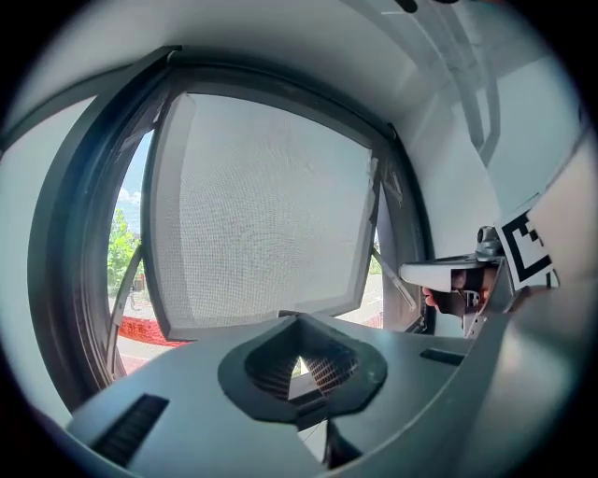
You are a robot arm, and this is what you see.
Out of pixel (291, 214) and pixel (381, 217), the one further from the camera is pixel (381, 217).
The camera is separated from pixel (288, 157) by 416 mm.
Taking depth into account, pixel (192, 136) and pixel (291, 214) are 378 mm apart.
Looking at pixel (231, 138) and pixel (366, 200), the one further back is pixel (366, 200).
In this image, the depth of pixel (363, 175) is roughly 558 mm.
